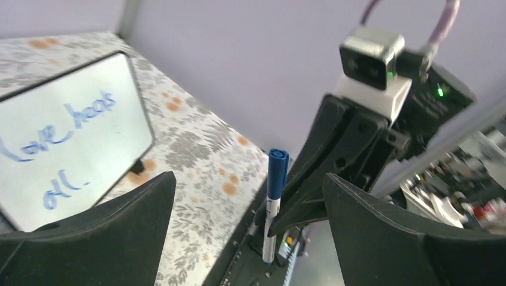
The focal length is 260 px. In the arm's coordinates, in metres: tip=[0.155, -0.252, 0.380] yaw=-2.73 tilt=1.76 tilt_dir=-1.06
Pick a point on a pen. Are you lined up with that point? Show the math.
Pen: at (278, 155)
Going straight down, the gripper lands: below the picture
Error right in the picture ~ 0.015 m
Error up in the picture ~ 0.022 m
Picture right, in the arm's axes = (cos(yaw), sin(yaw)) = (cos(-2.73), sin(-2.73)) = (-0.916, -0.400)
Picture up, in the arm's axes = (-sin(yaw), cos(yaw)) = (0.400, -0.916)
Move = error right * picture right + error up * picture up = 0.015 * (-0.916, -0.400) + 0.022 * (0.400, -0.916) = (-0.005, -0.026) m
New position = tip + move = (0.155, -0.252) + (-0.005, -0.026) = (0.150, -0.278) m
Distance to move = sqrt((-0.005)**2 + (-0.026)**2) = 0.026 m
Lined up (within 0.02 m)? 0.026 >= 0.02, so no
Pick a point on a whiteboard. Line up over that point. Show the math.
Whiteboard: at (76, 134)
Going straight down, the gripper lands: below the picture
Error right in the picture ~ -0.174 m
Error up in the picture ~ 0.210 m
Picture right, in the arm's axes = (cos(yaw), sin(yaw)) = (cos(-2.73), sin(-2.73)) = (-0.916, -0.400)
Picture up, in the arm's axes = (-sin(yaw), cos(yaw)) = (0.400, -0.916)
Move = error right * picture right + error up * picture up = -0.174 * (-0.916, -0.400) + 0.210 * (0.400, -0.916) = (0.243, -0.123) m
New position = tip + move = (0.155, -0.252) + (0.243, -0.123) = (0.398, -0.375) m
Distance to move = sqrt(0.243**2 + (-0.123)**2) = 0.272 m
Lined up before the move (within 0.02 m)? 0.272 >= 0.02, so no
